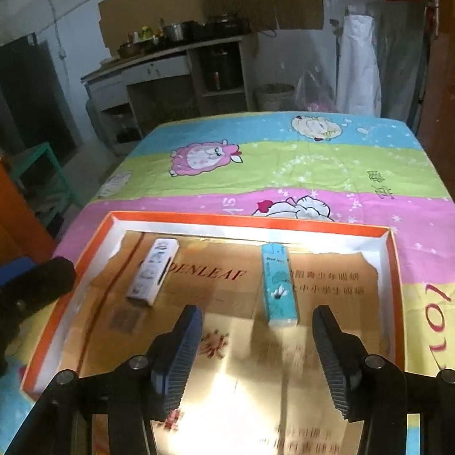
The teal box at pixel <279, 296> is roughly 1 inch across.
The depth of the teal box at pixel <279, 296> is 8 inches.
